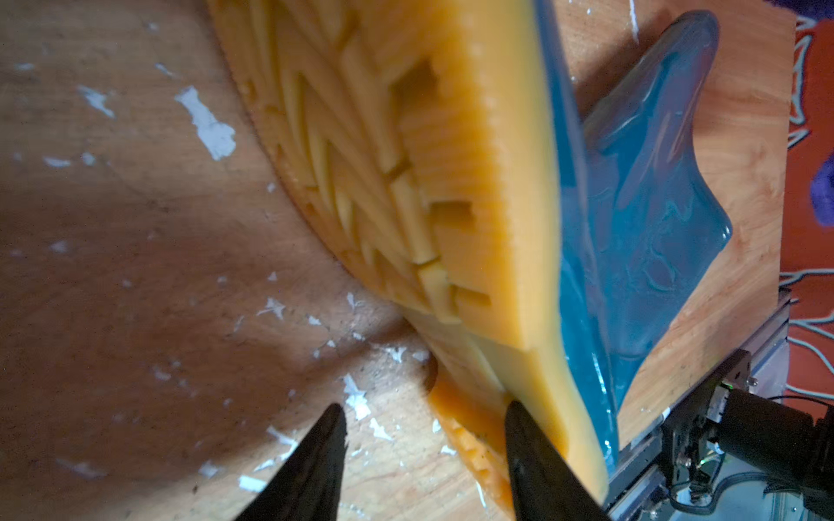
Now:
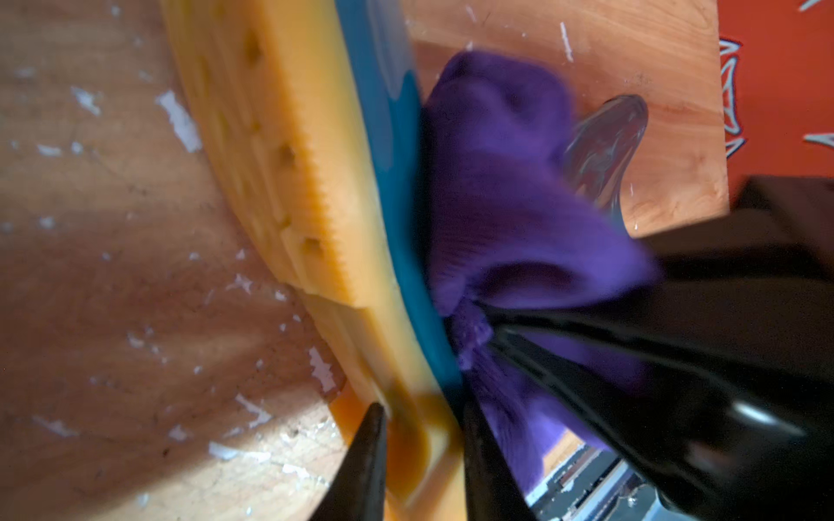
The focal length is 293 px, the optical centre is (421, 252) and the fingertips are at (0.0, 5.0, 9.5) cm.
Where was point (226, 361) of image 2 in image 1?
[258, 392]
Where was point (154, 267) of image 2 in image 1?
[179, 294]
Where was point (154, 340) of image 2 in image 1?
[181, 372]
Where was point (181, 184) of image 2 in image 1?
[208, 198]
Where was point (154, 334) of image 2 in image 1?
[181, 366]
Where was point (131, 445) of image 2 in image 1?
[160, 482]
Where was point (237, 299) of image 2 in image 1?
[269, 324]
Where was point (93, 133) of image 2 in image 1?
[107, 140]
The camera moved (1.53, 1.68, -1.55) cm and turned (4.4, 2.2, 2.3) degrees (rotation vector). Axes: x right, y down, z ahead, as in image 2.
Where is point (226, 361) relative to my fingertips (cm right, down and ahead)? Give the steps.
In image 1: (258, 392)
Lens distortion: small
With the camera's turn undone = (258, 392) rotated by (-4.4, -2.2, -2.3) degrees = (242, 432)
Disparity in y = 432 − 361 = 71 px
Pixels from centre = 432 − 252 = 180 px
Depth = (focal length × move down − pixels from centre × move ahead) / disparity = (293 × 1.68 − 180 × (-1.55)) / 71 = (492.24 − (-279)) / 71 = 771.24 / 71 = 10.9 cm
Right of the camera ≈ -7.3 cm
Down from the camera ≈ 3.8 cm
Offset = (right, down, depth) − fingertips = (-7.3, 3.8, 10.9) − (0.0, 5.0, 9.5) = (-7.3, -1.2, 1.4) cm
Between the fingers? no
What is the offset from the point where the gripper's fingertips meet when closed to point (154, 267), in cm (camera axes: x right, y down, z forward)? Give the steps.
In image 1: (179, 294)
Lens distortion: small
With the camera's turn undone = (179, 294) rotated by (-4.4, -2.2, -2.3) degrees = (158, 330)
Disparity in y = 330 − 267 = 63 px
Pixels from centre = 330 − 252 = 78 px
Depth = (focal length × move down − pixels from centre × move ahead) / disparity = (293 × 1.68 − 78 × (-1.55)) / 63 = (492.24 − (-120.9)) / 63 = 613.14 / 63 = 9.7 cm
Right of the camera = (x − centre x) × depth / focal length = (154 − 421) × 9.7 / 293 = -8.8 cm
Down from the camera = (y − centre y) × depth / focal length = (267 − 252) × 9.7 / 293 = 0.5 cm
Offset = (right, down, depth) − fingertips = (-8.8, 0.5, 9.7) − (0.0, 5.0, 9.5) = (-8.8, -4.5, 0.2) cm
Between the fingers? no
